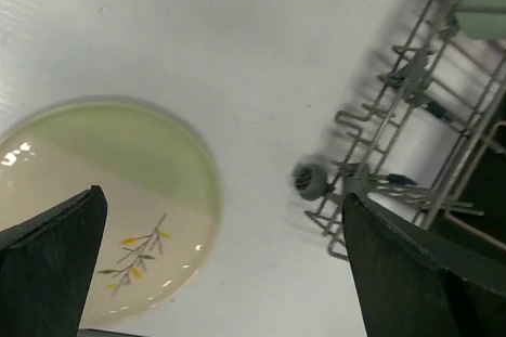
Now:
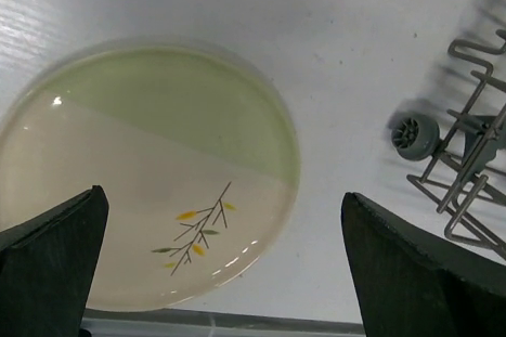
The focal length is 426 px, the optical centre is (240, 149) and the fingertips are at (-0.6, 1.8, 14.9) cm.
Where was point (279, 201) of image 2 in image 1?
[205, 232]
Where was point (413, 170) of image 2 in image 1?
[309, 208]
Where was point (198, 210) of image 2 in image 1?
[138, 237]
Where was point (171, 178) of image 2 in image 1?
[118, 208]
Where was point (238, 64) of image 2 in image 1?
[175, 120]
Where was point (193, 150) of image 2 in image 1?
[136, 185]
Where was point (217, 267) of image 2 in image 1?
[152, 290]
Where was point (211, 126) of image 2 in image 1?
[151, 167]
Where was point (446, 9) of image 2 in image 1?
[331, 88]
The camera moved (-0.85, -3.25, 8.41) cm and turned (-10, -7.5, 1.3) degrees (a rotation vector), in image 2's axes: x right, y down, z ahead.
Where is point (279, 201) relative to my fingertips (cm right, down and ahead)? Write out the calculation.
Match in image 1: (205, 232)
Lens distortion: small
Corrected for the turn = (205, 232) rotated by (10, 7.5, -1.3) degrees = (262, 157)
Disparity in y = 157 − 201 = -44 px
Pixels from centre = 157 − 149 = 8 px
Depth = (focal length × move down − pixels from centre × move ahead) ÷ disparity = (426 × (-3.25) − 8 × 8.41) ÷ (-44) = (-1384.5 − 67.28) ÷ (-44) = -1451.78 ÷ (-44) = 33.0 cm
Right of the camera = (x − centre x) × depth ÷ focal length = (279 − 240) × 33.0 ÷ 426 = 3.0 cm
Down from the camera = (y − centre y) × depth ÷ focal length = (201 − 149) × 33.0 ÷ 426 = 4.0 cm
Offset = (right, down, depth) − fingertips = (3.0, 4.0, 33.0) − (-0.6, 1.8, 14.9) = (3.6, 2.2, 18.1) cm
Would closing now pinch that exact spot? no
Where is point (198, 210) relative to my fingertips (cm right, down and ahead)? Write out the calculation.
Match in image 1: (138, 237)
Lens distortion: small
Corrected for the turn = (138, 237) rotated by (10, 7.5, -1.3) degrees = (198, 162)
Disparity in y = 162 − 210 = -48 px
Pixels from centre = 162 − 149 = 13 px
Depth = (focal length × move down − pixels from centre × move ahead) ÷ disparity = (426 × (-3.25) − 13 × 8.41) ÷ (-48) = (-1384.5 − 109.33) ÷ (-48) = -1493.83 ÷ (-48) = 31.1 cm
Right of the camera = (x − centre x) × depth ÷ focal length = (198 − 240) × 31.1 ÷ 426 = -3.1 cm
Down from the camera = (y − centre y) × depth ÷ focal length = (210 − 149) × 31.1 ÷ 426 = 4.5 cm
Offset = (right, down, depth) − fingertips = (-3.1, 4.5, 31.1) − (-0.6, 1.8, 14.9) = (-2.5, 2.7, 16.2) cm
Would closing now pinch that exact spot? no
